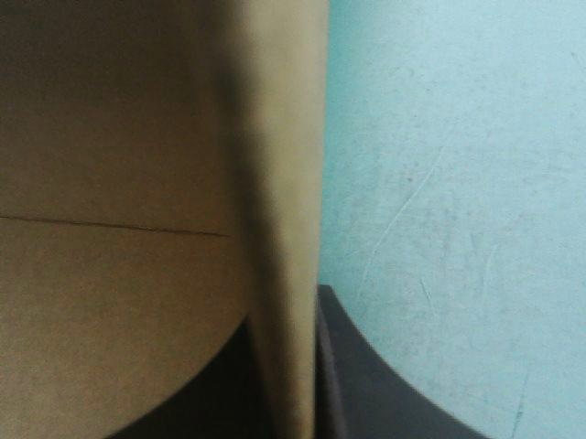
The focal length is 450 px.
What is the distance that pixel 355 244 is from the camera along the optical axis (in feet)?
0.692

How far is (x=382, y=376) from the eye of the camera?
0.078m

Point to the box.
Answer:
[111,230]

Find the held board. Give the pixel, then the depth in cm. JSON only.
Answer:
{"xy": [439, 165], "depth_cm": 22.4}

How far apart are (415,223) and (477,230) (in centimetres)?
2.7

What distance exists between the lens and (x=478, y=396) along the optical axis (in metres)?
0.173

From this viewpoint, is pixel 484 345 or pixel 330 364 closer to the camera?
pixel 330 364

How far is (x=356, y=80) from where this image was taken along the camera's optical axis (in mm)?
259

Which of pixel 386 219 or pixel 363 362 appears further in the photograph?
pixel 386 219

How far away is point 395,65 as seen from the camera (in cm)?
26.0

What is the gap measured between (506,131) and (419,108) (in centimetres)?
4.4

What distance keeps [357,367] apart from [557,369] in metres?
0.134

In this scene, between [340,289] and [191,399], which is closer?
[191,399]

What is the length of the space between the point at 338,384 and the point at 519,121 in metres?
0.201

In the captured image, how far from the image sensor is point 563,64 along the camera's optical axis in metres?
0.242

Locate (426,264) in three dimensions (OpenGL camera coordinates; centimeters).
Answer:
(6.0, -3.0, -20.1)

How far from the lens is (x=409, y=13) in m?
0.278

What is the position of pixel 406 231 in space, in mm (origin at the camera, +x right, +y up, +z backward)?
(54, -16, -210)

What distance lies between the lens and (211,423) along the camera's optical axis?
2.42 inches
